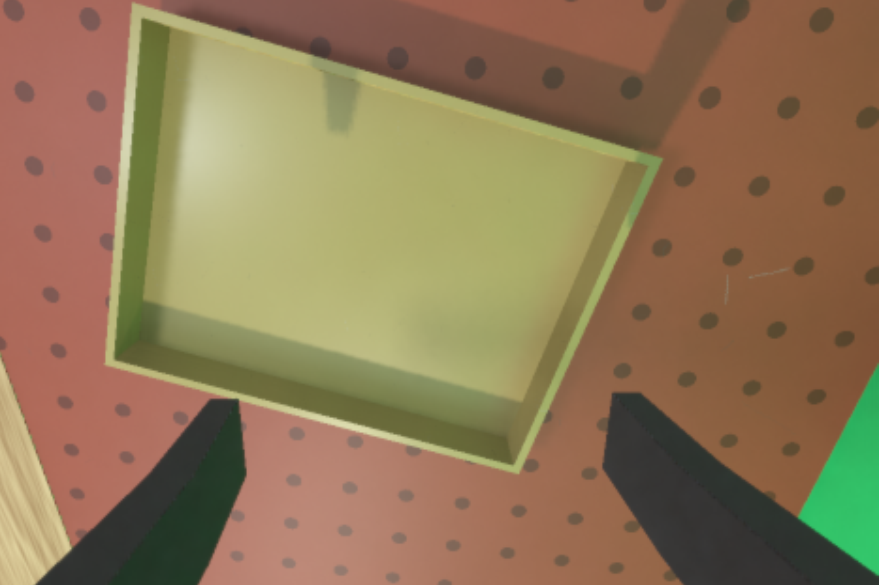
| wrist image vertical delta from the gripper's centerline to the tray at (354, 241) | 1.5 inches up |
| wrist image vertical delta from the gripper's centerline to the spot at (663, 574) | 5.1 inches down |
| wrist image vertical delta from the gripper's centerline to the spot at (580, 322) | 0.5 inches up |
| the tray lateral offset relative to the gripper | 0.9 inches left |
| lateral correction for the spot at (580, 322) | Right |
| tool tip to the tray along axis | 2.7 inches |
